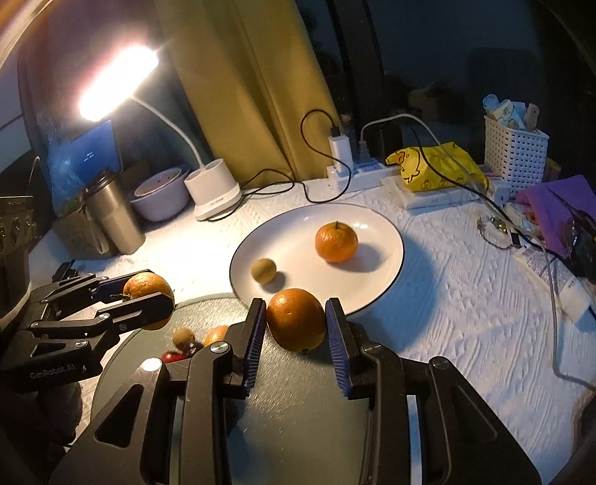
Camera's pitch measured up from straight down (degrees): 53
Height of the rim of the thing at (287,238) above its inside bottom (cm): 2.2
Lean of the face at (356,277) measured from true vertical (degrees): 87
